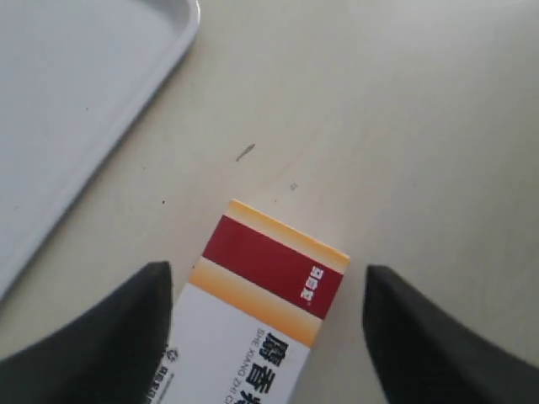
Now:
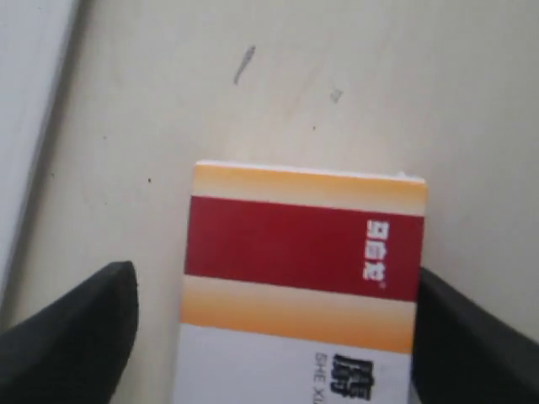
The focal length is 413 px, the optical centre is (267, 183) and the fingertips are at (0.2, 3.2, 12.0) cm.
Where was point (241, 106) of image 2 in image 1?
[236, 175]
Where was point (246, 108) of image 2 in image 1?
[238, 177]
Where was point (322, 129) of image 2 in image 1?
[281, 203]
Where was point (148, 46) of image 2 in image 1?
[190, 125]
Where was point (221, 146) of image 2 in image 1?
[218, 194]
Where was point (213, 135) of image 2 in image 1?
[214, 187]
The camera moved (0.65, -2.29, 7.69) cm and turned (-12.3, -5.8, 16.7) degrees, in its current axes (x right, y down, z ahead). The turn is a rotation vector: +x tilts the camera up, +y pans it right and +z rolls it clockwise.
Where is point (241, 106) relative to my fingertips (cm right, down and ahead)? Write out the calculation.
In image 1: (236, 175)
Lens distortion: small
Without the rotation = (236, 175) rotated by (12.3, 5.8, -16.7) degrees = (263, 89)
Parallax in x = 263 - 241 = 22 px
Pixels from centre = 263 - 267 = -4 px
Depth = (focal length * move right - pixels from centre * move ahead) / parallax = (413 * 0.65 - (-4) * 7.69) / 22 = (268.45 - (-30.76)) / 22 = 299.21 / 22 = 13.6 cm
Right of the camera = (x - centre x) * depth / focal length = (241 - 267) * 13.6 / 413 = -0.9 cm
Down from the camera = (y - centre y) * depth / focal length = (106 - 183) * 13.6 / 413 = -2.5 cm
Offset = (right, down, depth) - fingertips = (-0.9, -2.5, 13.6) - (0.2, 3.2, 12.0) = (-1.1, -5.7, 1.6) cm
Between the fingers? no
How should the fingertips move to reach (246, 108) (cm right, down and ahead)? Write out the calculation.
In image 1: (238, 177)
Lens distortion: small
Without the rotation = (238, 177) rotated by (12.3, 5.8, -16.7) degrees = (266, 91)
Parallax in x = 266 - 246 = 20 px
Pixels from centre = 266 - 267 = -1 px
Depth = (focal length * move right - pixels from centre * move ahead) / parallax = (413 * 0.65 - (-1) * 7.69) / 20 = (268.45 - (-7.69)) / 20 = 276.14 / 20 = 13.8 cm
Right of the camera = (x - centre x) * depth / focal length = (246 - 267) * 13.8 / 413 = -0.7 cm
Down from the camera = (y - centre y) * depth / focal length = (108 - 183) * 13.8 / 413 = -2.5 cm
Offset = (right, down, depth) - fingertips = (-0.7, -2.5, 13.8) - (0.2, 3.2, 12.0) = (-0.9, -5.7, 1.8) cm
Between the fingers? no
